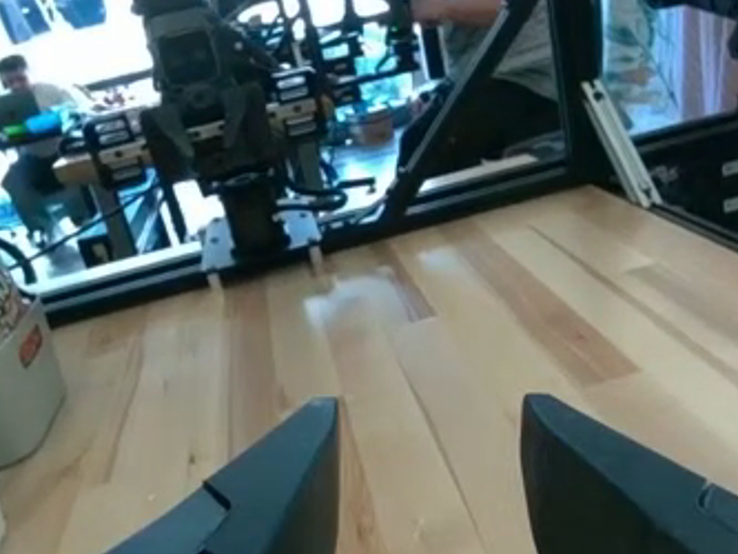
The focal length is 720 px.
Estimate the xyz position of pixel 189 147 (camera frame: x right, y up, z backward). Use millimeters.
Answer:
(-135, 97, -542)

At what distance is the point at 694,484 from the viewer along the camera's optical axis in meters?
0.075

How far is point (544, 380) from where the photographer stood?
1.469ft

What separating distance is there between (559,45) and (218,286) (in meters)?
0.431

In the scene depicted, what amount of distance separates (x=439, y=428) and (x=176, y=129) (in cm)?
30.5

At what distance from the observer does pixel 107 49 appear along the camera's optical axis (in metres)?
3.656

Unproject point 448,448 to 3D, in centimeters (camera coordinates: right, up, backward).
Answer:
(4.5, -9.8, -40.5)

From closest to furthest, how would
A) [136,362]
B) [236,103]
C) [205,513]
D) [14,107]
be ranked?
[205,513] < [236,103] < [136,362] < [14,107]

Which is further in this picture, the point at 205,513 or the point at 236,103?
the point at 236,103

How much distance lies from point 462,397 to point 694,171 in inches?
19.63

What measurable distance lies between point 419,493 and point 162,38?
1.313 feet

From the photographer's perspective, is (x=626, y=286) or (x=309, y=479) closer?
(x=309, y=479)

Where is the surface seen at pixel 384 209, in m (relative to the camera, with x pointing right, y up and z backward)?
(0.016, 0.071, -0.770)

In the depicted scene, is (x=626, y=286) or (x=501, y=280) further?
(x=501, y=280)

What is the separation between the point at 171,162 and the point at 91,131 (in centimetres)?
6.7

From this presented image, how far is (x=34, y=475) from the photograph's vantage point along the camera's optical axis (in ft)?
1.561

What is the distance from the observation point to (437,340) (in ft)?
1.742

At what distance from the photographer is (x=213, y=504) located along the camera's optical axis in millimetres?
69

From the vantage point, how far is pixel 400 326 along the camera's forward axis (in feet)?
1.858

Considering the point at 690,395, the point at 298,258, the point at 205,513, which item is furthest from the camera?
the point at 298,258

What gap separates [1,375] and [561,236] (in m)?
0.481

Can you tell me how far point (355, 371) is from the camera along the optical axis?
20.27 inches

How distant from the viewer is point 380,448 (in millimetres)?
419
